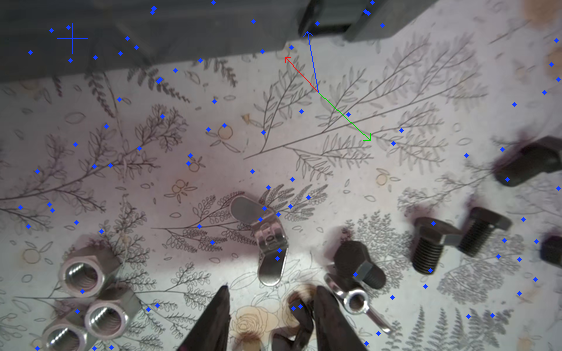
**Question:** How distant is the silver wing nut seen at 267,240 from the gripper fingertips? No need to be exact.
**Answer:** 3 cm

